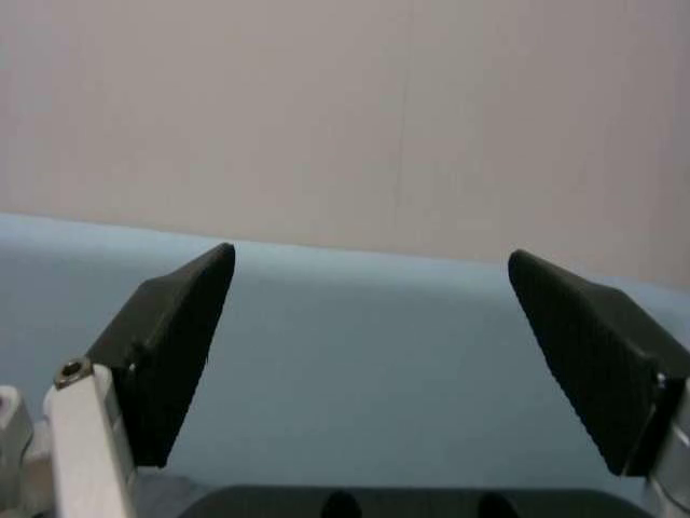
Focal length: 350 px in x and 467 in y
The spot at pixel (298, 202) closer than 51 cm to the lens? Reply YES or NO.
=> NO
depth from camera for the spot at pixel (452, 473)
In centimetres, please. Digits only.
=> 73.4
What is the distance between the spot at pixel (298, 202) and the spot at pixel (430, 35), measured point to point (centimetres)? Digits only.
=> 36.1
How far away from the viewer does the spot at pixel (370, 168) sit (centimetres)? Digits only.
=> 72.5
